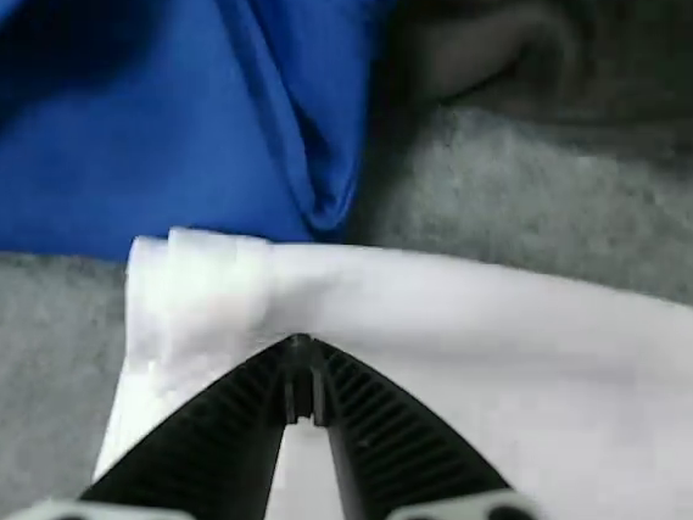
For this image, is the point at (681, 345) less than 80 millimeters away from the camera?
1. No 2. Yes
1
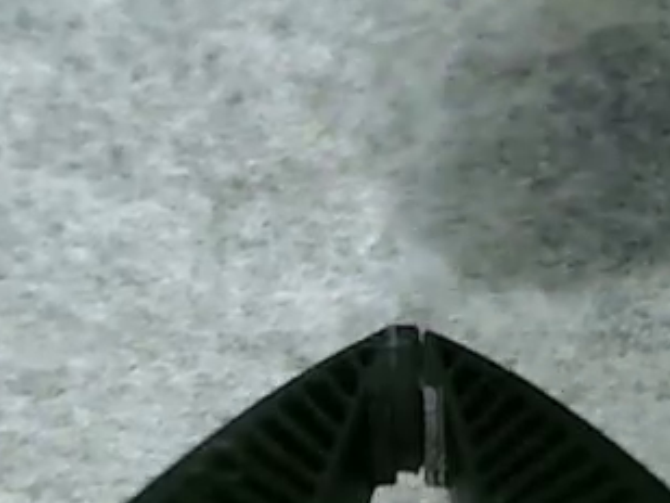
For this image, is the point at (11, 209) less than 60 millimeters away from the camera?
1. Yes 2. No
2
